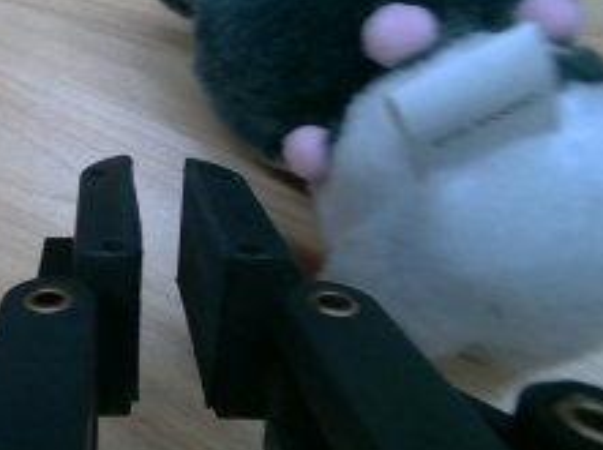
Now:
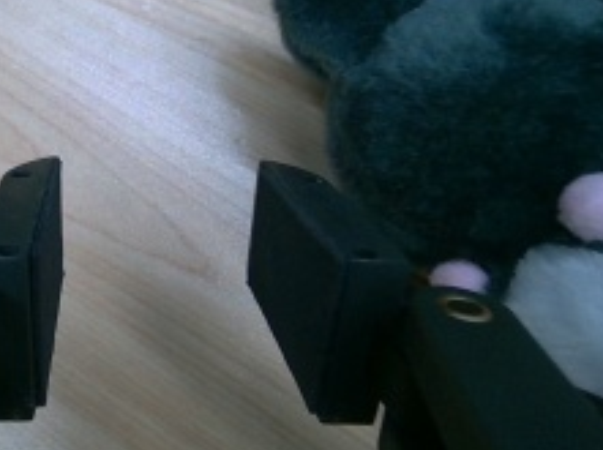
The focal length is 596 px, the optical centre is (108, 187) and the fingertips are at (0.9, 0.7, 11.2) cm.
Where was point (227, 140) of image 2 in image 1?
[125, 96]
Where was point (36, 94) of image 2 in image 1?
out of view
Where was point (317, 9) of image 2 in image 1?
out of view
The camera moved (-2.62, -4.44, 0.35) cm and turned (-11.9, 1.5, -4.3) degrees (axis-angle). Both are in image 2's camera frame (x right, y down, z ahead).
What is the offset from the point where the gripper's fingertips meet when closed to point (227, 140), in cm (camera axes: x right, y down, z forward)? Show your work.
In image 1: (125, 96)
Lens distortion: small
Without the rotation = (125, 96) rotated by (11.9, -1.5, 4.3) degrees = (122, -36)
Parallax in y = -36 − 140 = -176 px
Pixels from centre = -36 − 187 = -223 px
Depth = (focal length × move down − pixels from centre × move ahead) / parallax = (596 × (-4.44) − (-223) × 0.35) / (-176) = (-2646.24 − (-78.05)) / (-176) = -2568.19 / (-176) = 14.6 cm
Right of the camera = (x − centre x) × depth / focal length = (227 − 108) × 14.6 / 596 = 2.9 cm
Down from the camera = (y − centre y) × depth / focal length = (140 − 187) × 14.6 / 596 = -1.2 cm
From the fingertips = (right, down, depth) − fingertips = (2.9, -1.2, 14.6) − (0.9, 0.7, 11.2) = (2.0, -1.9, 3.4) cm
Between the fingers? no
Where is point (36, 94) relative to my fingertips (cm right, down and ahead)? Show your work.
In image 1: out of view, so can't triangulate
Depth ≈ 15.4 cm
Right of the camera = (x − centre x) × depth / focal length = (36 − 108) × 15.4 / 596 = -1.9 cm
Down from the camera = (y − centre y) × depth / focal length = (94 − 187) × 15.4 / 596 = -2.4 cm
From the fingertips = (right, down, depth) − fingertips = (-1.9, -2.4, 15.4) − (0.9, 0.7, 11.2) = (-2.8, -3.1, 4.2) cm
Between the fingers? no
